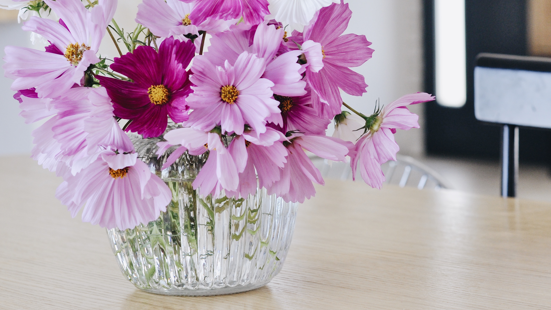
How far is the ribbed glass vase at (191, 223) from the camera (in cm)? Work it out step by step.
Edge pixels: (107, 230), (281, 268)
Actual size ~ 13.9 cm
Apparent size = sqrt((281 - 107)**2 + (268 - 230)**2) = 178 px
Focal length ~ 1610 px
Depth = focal length * actual size / apparent size = 1610 * 13.9 / 178 = 125.7 cm
